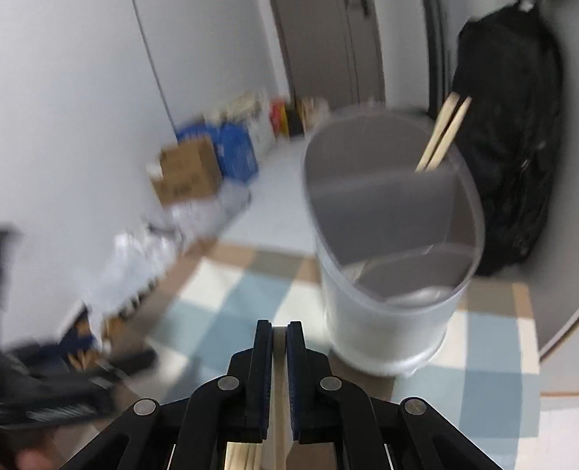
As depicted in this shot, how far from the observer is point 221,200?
111.3cm

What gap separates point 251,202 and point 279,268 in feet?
3.233

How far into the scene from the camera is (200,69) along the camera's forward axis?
1.293 meters

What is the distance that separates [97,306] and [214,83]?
1373 mm

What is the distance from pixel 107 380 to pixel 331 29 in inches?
98.49

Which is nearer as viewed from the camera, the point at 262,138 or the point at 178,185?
the point at 178,185

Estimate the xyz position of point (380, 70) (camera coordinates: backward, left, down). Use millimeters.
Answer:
(-1888, -764, -1383)

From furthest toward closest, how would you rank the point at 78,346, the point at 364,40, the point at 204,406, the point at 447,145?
the point at 364,40 → the point at 78,346 → the point at 447,145 → the point at 204,406

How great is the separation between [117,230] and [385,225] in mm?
1090

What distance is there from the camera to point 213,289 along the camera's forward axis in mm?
302

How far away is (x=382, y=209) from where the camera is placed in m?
0.174

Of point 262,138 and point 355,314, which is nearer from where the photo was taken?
point 355,314

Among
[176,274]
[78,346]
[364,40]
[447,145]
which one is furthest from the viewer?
[364,40]

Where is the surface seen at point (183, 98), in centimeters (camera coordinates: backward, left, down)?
(-121.8, 54.0, -72.2)

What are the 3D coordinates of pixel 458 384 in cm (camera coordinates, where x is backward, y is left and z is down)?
(-16.9, -14.3, 12.0)

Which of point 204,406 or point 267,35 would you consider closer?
point 204,406

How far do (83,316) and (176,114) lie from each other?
1.021m

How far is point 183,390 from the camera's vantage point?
206 mm

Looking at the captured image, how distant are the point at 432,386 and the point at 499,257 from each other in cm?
26.7

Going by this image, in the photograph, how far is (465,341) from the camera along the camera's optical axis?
198mm

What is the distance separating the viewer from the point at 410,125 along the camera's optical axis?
0.554 ft

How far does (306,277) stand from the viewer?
29.7 centimetres

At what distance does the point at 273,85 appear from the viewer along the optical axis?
2.145 meters
